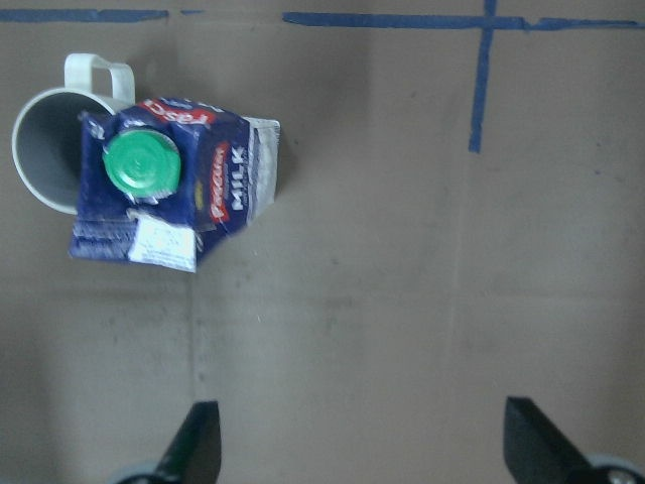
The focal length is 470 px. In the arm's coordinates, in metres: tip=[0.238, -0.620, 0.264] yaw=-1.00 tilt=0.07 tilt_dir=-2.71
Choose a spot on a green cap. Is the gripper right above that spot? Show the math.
Green cap: at (142, 160)
Going straight down, the gripper lands at: (342, 256)
Error right in the image ≈ -0.086 m
Error up in the image ≈ 0.088 m
Image right, in the arm's axes = (cos(yaw), sin(yaw)) = (cos(-1.00), sin(-1.00)) = (0.540, -0.841)
Image up, in the arm's axes = (-sin(yaw), cos(yaw)) = (0.841, 0.540)
Move = error right * image right + error up * image up = -0.086 * (0.540, -0.841) + 0.088 * (0.841, 0.540) = (0.028, 0.120) m
New position = tip + move = (0.238, -0.620) + (0.028, 0.120) = (0.266, -0.500) m
Distance to move = sqrt(0.028^2 + 0.120^2) = 0.123 m
Lined up (within 0.02 m)? 0.123 >= 0.02, so no
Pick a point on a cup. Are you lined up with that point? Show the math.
Cup: at (45, 138)
Going straight down, the gripper lands at: (342, 256)
Error right in the image ≈ -0.213 m
Error up in the image ≈ 0.107 m
Image right, in the arm's axes = (cos(yaw), sin(yaw)) = (cos(-1.00), sin(-1.00)) = (0.540, -0.841)
Image up, in the arm's axes = (-sin(yaw), cos(yaw)) = (0.841, 0.540)
Move = error right * image right + error up * image up = -0.213 * (0.540, -0.841) + 0.107 * (0.841, 0.540) = (-0.025, 0.237) m
New position = tip + move = (0.238, -0.620) + (-0.025, 0.237) = (0.213, -0.383) m
Distance to move = sqrt((-0.025)^2 + 0.237^2) = 0.238 m
Lined up (within 0.02 m)? 0.238 >= 0.02, so no
